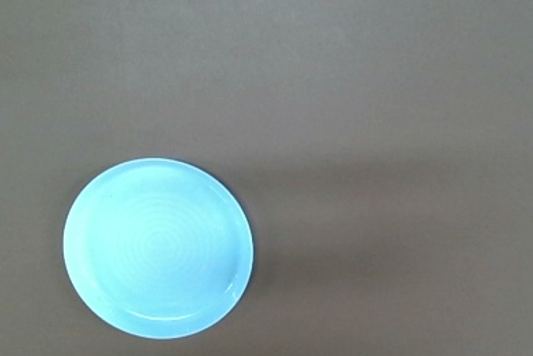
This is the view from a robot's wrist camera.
I'd like to know the width of the pale blue plate. -> 189 millimeters
